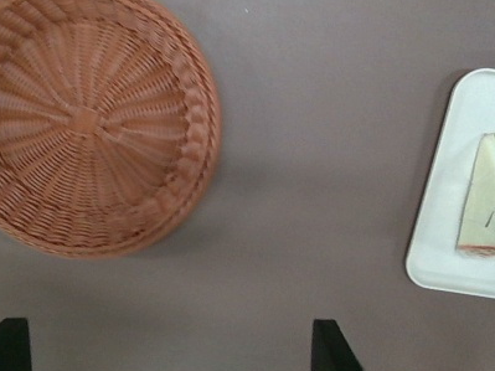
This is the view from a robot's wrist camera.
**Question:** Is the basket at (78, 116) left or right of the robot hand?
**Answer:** Left

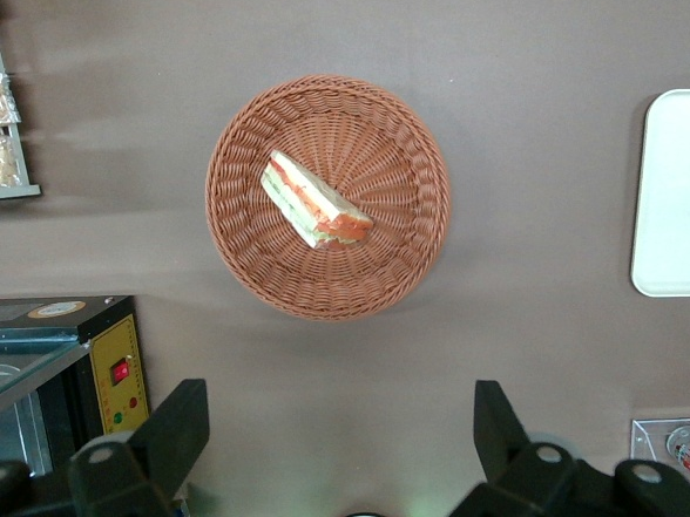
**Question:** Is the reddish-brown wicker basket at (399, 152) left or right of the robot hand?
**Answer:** Right

